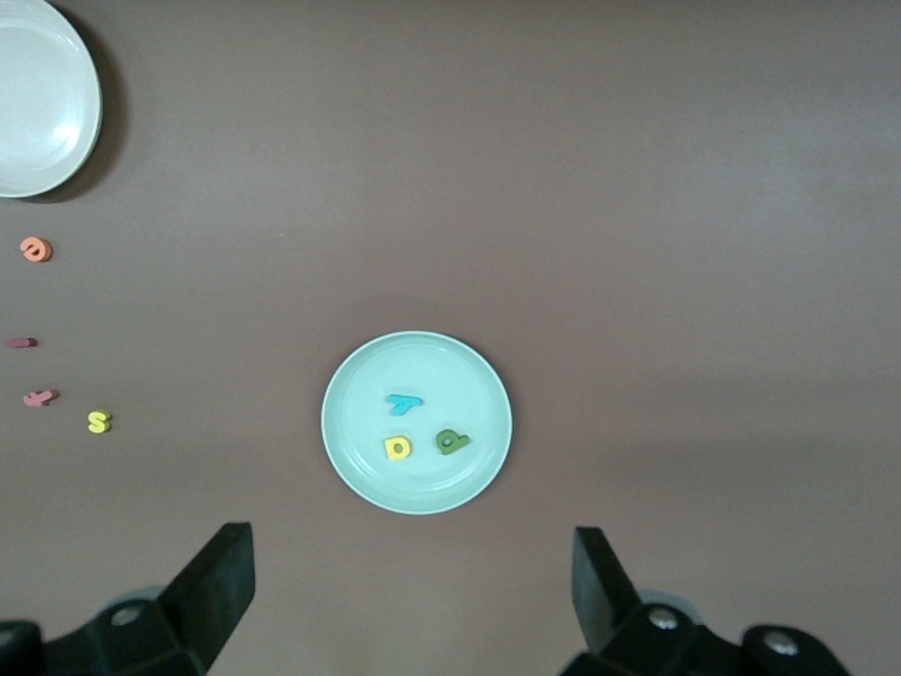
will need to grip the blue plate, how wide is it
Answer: around 19.9 cm
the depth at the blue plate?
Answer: around 58.6 cm
